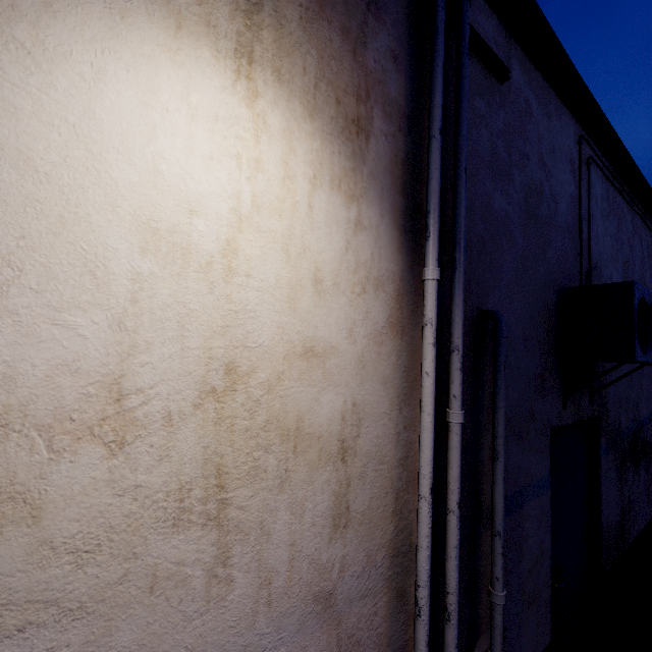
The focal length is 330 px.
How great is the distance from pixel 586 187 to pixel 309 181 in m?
3.15

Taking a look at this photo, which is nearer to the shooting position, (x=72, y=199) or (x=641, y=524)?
(x=72, y=199)

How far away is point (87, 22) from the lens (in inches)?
30.5

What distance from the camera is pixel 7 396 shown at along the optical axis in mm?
674

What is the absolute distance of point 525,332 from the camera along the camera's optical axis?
6.98ft

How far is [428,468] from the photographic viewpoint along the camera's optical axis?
129 centimetres

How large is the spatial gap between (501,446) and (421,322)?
2.59 ft

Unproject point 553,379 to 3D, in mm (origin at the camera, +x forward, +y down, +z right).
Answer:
(2385, 391, 1666)

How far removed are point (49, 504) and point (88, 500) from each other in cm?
7

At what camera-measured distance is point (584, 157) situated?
9.76ft

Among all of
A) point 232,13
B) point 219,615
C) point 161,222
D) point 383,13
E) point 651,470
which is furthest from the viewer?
point 651,470

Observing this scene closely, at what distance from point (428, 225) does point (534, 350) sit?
141 centimetres

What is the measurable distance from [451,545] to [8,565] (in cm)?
146

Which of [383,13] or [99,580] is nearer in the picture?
[99,580]

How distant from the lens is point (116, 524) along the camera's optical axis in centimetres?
78

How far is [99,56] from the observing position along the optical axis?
2.59 ft

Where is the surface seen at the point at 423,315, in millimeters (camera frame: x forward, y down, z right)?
(1366, -45, 408)

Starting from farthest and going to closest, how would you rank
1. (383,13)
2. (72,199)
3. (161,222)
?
(383,13), (161,222), (72,199)

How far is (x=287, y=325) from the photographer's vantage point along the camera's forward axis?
107cm

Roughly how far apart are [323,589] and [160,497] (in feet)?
2.26

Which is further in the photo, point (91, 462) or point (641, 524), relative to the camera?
point (641, 524)

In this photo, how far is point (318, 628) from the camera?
3.63 ft

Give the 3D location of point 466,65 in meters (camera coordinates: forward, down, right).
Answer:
(1.56, -1.24, 0.67)
